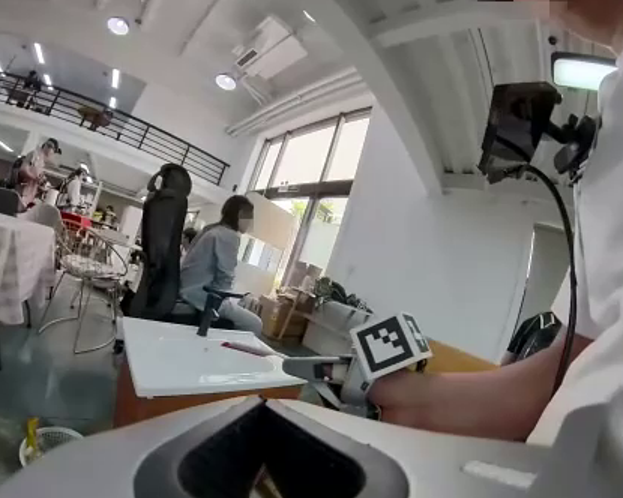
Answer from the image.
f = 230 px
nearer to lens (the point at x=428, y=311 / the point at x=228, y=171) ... the point at x=428, y=311
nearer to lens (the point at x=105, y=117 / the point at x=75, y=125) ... the point at x=75, y=125
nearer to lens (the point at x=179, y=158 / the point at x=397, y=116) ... the point at x=397, y=116
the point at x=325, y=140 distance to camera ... 16 ft
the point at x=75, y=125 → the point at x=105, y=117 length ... 3 ft
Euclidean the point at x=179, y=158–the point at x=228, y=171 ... 5 ft
